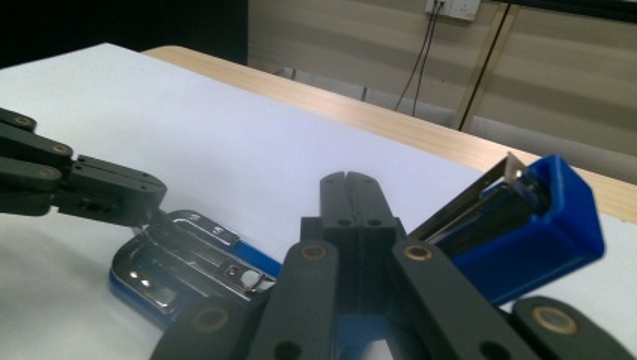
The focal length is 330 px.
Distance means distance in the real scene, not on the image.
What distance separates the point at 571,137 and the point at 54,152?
59.38 inches

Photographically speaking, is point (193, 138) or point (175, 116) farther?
point (175, 116)

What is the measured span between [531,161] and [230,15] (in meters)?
1.048

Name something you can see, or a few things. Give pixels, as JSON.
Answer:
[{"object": "hinged blue lid", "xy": [525, 225]}]

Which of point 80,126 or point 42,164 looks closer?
point 42,164

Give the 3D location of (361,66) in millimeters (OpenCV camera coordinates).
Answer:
(189, -488, 1392)

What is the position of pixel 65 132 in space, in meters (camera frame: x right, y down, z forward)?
(-0.212, -0.040, 0.272)

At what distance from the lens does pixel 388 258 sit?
2.90 inches

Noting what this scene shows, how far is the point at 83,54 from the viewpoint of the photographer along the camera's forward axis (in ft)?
1.334

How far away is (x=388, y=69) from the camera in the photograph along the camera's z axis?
134.7 cm

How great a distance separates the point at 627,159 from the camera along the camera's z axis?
1166mm

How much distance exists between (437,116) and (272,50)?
813mm

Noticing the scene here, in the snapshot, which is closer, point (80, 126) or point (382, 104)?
point (80, 126)

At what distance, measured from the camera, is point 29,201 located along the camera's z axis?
4.84 inches

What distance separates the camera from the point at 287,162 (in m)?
0.262

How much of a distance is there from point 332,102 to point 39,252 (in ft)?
1.030

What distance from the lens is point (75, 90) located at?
0.331m

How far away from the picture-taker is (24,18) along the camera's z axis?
61.7 cm
